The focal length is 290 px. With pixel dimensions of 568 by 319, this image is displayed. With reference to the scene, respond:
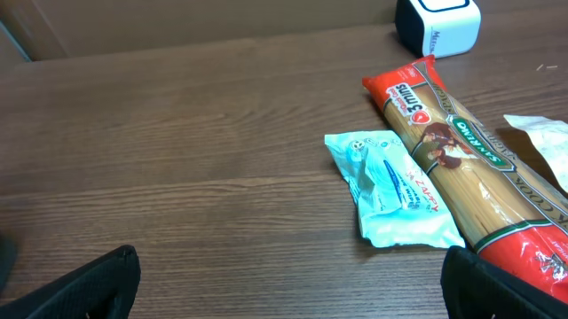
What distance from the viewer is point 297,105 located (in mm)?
399

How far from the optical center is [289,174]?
0.309 metres

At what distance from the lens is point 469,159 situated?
25.2cm

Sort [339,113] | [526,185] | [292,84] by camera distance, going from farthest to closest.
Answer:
[292,84], [339,113], [526,185]

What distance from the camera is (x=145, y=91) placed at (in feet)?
1.534

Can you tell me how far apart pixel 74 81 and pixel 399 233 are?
59.3 centimetres

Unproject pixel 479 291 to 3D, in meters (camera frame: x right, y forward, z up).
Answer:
(0.047, 0.070, -0.032)

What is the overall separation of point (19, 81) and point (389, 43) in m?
0.692

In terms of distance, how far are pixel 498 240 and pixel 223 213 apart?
22.7cm

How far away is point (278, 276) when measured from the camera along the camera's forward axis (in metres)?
0.232

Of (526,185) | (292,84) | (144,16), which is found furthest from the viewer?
(144,16)

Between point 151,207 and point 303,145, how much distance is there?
0.581 ft

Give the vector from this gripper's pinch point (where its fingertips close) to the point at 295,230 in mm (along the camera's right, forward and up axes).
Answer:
(10, 165, -30)

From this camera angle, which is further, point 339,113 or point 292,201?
point 339,113

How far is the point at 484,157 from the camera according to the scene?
0.832ft

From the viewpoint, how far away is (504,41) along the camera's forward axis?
0.467 meters

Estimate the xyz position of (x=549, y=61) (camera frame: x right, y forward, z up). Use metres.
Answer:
(0.382, 0.412, 0.143)

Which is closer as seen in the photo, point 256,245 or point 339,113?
point 256,245

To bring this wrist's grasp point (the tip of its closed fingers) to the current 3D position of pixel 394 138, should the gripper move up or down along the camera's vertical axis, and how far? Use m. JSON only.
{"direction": "up", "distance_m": 0.056}

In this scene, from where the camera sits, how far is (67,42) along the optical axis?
633 millimetres

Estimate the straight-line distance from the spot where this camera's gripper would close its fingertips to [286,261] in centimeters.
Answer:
15.4

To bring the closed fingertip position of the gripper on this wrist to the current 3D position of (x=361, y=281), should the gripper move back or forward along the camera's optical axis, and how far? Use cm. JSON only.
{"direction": "forward", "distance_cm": 12.8}

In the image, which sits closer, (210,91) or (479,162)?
(479,162)

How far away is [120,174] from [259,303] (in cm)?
22.8

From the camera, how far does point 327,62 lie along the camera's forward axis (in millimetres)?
475

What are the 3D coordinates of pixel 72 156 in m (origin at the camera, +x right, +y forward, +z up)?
(-0.275, 0.368, 0.005)

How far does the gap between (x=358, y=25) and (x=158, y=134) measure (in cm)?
44.3
